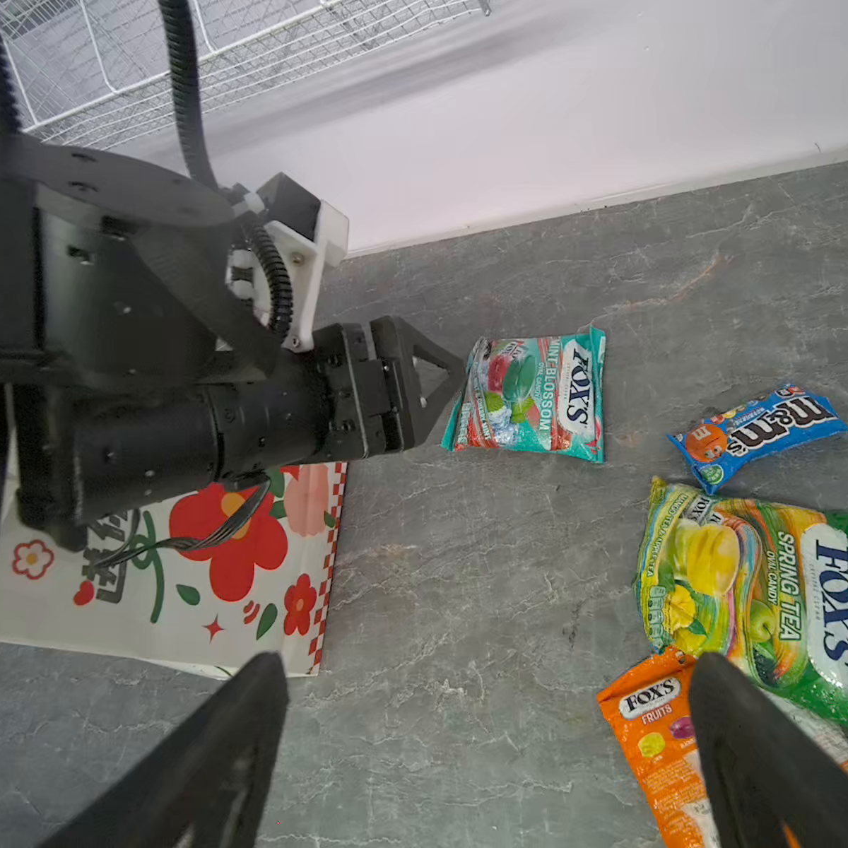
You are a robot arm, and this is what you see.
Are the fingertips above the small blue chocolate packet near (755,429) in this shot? no
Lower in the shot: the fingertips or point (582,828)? point (582,828)
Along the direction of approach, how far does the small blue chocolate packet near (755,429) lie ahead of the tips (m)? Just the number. 0.26
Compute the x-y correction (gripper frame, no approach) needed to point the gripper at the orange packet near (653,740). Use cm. 11 right; 22 down
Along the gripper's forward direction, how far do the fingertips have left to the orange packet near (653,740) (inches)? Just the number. 5
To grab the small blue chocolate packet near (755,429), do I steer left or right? right
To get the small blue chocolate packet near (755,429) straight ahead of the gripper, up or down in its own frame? down
